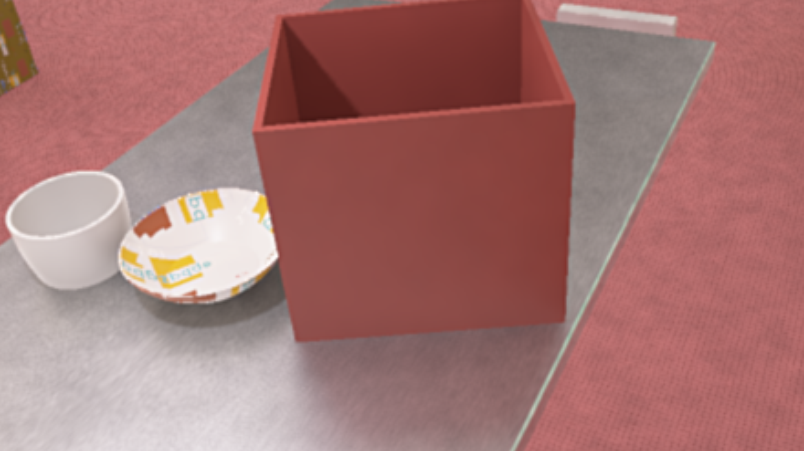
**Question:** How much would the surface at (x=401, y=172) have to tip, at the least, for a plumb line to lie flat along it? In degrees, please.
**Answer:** 0

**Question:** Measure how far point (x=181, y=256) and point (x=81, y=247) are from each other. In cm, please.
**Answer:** 11

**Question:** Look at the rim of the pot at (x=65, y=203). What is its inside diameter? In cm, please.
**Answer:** 11

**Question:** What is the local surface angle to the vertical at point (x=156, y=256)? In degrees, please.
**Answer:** 47

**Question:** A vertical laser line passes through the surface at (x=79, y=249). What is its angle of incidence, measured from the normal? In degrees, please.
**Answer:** 87

